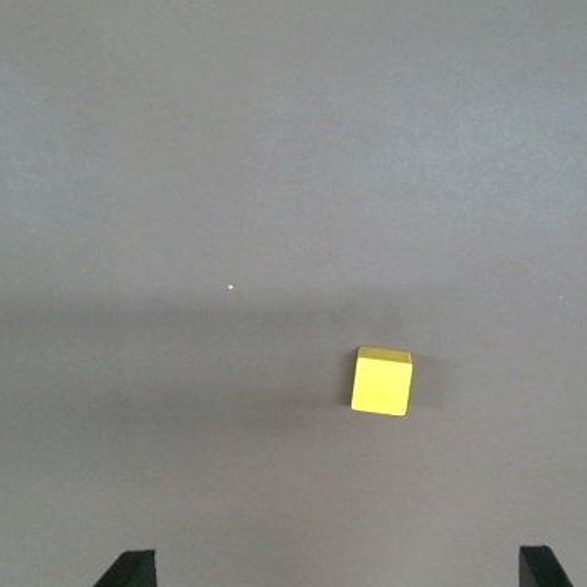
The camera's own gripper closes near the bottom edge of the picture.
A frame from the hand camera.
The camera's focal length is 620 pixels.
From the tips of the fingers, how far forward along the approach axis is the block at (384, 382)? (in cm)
~37.8 cm.
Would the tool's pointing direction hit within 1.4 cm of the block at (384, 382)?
No.
